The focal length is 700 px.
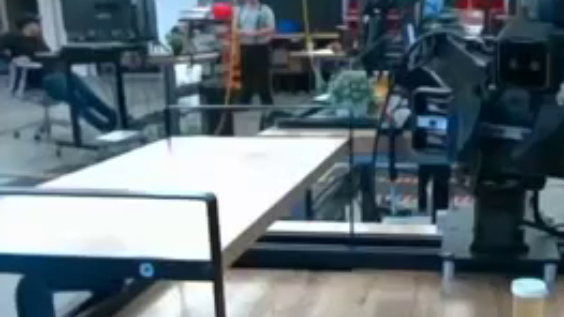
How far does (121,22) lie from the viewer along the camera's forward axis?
4593 mm

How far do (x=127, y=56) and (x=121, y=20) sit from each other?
0.219 meters

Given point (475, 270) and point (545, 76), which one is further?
point (475, 270)

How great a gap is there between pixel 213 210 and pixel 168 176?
0.745ft

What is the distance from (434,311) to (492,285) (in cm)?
9.1

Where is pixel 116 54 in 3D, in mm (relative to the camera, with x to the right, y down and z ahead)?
(-985, -620, 4575)

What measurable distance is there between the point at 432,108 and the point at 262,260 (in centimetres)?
28.0

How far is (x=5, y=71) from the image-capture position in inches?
195.11

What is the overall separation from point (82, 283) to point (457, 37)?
0.383 metres

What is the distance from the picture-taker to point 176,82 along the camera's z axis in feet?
14.215

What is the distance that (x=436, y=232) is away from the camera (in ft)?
2.685

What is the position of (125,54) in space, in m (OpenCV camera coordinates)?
(-0.938, -0.624, 4.594)

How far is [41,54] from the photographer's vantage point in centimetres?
466.0

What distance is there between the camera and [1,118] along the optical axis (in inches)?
187.84

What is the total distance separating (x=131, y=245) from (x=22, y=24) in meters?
4.786

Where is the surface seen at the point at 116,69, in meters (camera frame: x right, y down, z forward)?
(-0.986, -0.528, 4.564)

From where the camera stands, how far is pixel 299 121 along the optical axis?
195.9 cm

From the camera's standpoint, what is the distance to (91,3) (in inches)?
181.40

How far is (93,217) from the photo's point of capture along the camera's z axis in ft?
1.469
